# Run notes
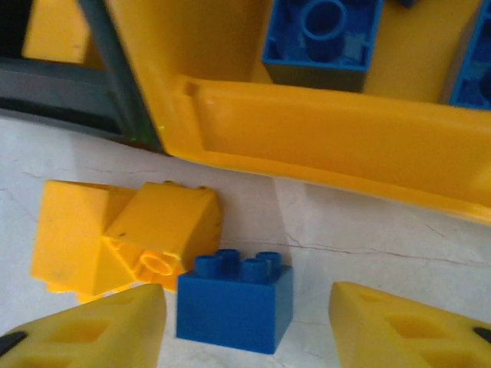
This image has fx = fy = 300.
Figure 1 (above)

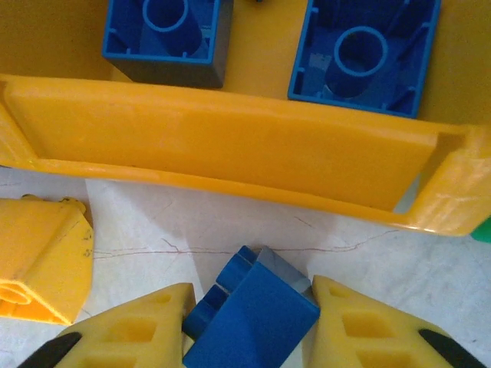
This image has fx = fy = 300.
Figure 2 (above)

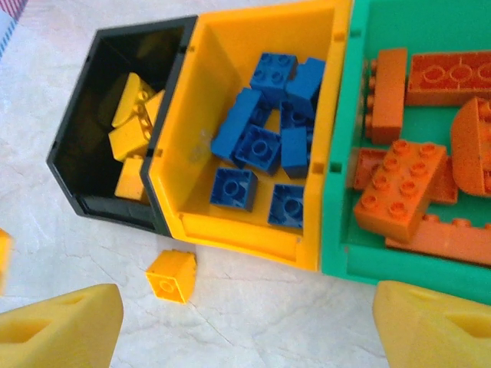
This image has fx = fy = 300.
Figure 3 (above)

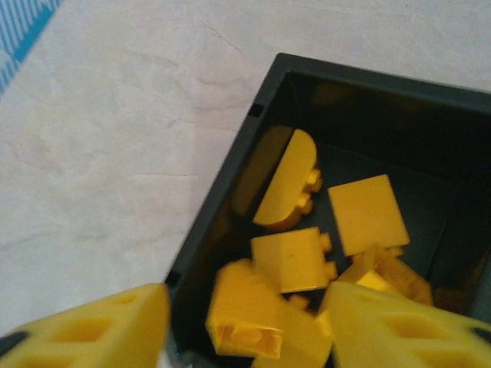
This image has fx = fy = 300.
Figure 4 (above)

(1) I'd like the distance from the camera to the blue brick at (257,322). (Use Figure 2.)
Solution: approximately 6.9 cm
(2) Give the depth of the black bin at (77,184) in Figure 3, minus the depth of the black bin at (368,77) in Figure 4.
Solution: 15.2 cm
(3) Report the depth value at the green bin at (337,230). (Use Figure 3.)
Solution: approximately 17.0 cm
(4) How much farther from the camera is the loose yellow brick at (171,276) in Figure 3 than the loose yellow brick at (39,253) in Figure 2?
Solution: 15.2 cm
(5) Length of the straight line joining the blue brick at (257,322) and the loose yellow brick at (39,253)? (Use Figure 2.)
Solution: approximately 6.6 cm
